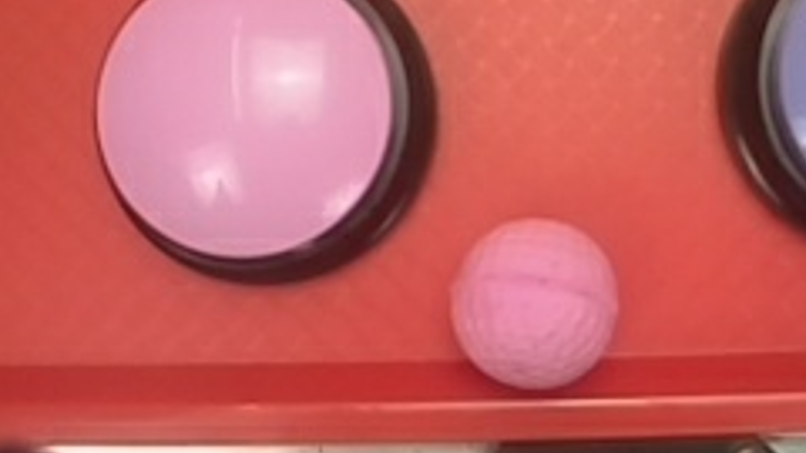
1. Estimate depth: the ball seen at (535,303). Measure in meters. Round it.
0.26 meters, roughly.
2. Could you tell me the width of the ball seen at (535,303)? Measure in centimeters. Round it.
Just about 4 centimeters.
